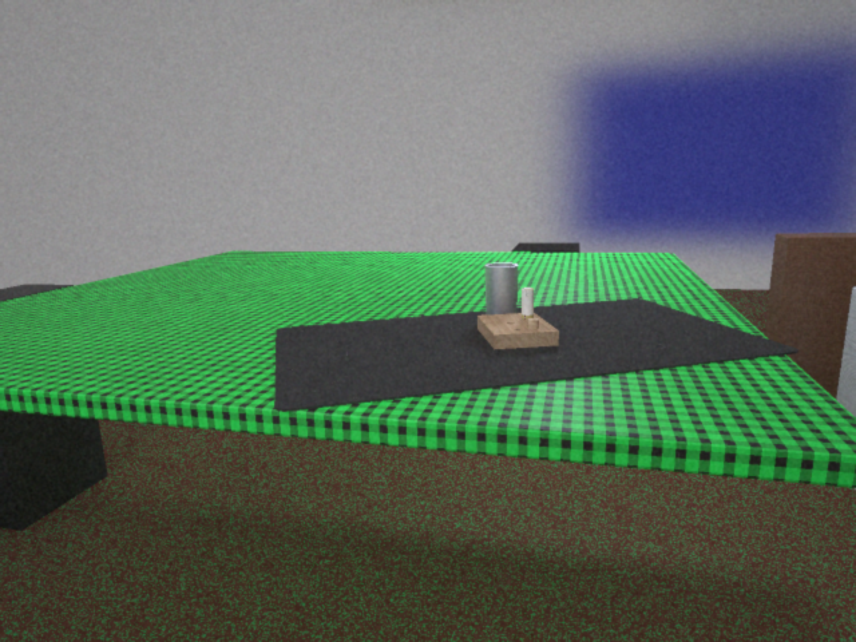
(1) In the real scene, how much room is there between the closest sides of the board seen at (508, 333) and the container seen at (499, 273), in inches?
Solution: 1.4 inches
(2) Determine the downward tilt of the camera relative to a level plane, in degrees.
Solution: 14 deg
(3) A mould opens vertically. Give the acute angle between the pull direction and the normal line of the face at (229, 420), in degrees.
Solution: 90 deg
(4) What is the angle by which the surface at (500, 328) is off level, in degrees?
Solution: 1 deg
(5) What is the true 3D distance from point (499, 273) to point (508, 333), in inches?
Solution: 5.9 inches
